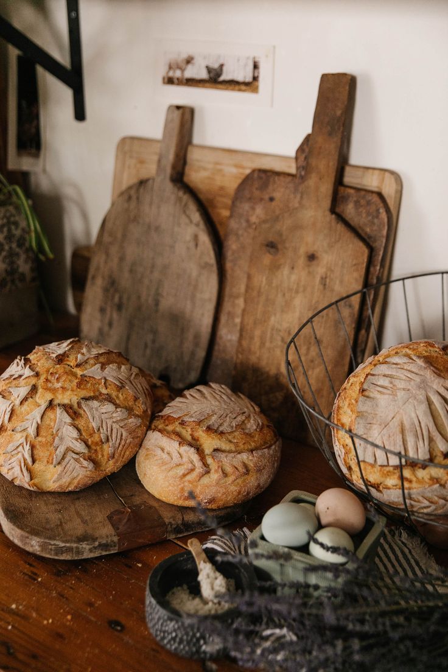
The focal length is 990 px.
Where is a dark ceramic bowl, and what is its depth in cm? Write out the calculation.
Position in the image: (190, 625)
Opposite edges: (174, 652), (210, 551)
Size in the image = √((210 − 174)² + (652 − 551)²) = 107 px
Real size ≈ 9.8 cm
Depth = focal length × real size ÷ size in the image = 990 × 9.8 ÷ 107 = 90.7 cm
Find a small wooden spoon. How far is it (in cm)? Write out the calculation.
Position in the image: (207, 574)
Opposite edges: (192, 539), (219, 601)
Size in the image = √((219 − 192)² + (601 − 539)²) = 68 px
Real size ≈ 6.3 cm
Depth = focal length × real size ÷ size in the image = 990 × 6.3 ÷ 68 = 91.7 cm
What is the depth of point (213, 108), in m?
1.34
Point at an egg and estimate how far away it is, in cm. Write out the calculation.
Position in the image: (289, 524)
Opposite edges: (261, 525), (317, 523)
Size in the image = √((317 − 261)² + (525 − 523)²) = 56 px
Real size ≈ 5.3 cm
Depth = focal length × real size ÷ size in the image = 990 × 5.3 ÷ 56 = 93.7 cm
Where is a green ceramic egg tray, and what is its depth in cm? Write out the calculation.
Position in the image: (301, 558)
Opposite edges: (252, 561), (380, 538)
Size in the image = √((380 − 252)² + (561 − 538)²) = 130 px
Real size ≈ 12.2 cm
Depth = focal length × real size ÷ size in the image = 990 × 12.2 ÷ 130 = 92.9 cm
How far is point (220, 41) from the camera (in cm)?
130.5
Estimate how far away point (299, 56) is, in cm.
123.4
